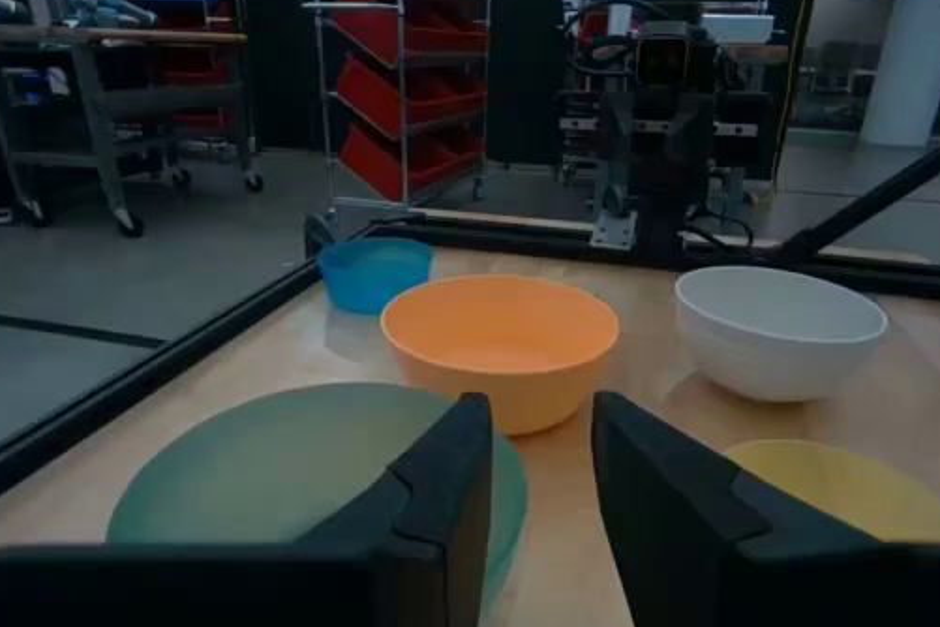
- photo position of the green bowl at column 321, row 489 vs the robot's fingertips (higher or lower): lower
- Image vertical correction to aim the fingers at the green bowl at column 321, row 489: down
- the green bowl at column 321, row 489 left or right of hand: left
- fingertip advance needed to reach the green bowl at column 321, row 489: 17.7 cm
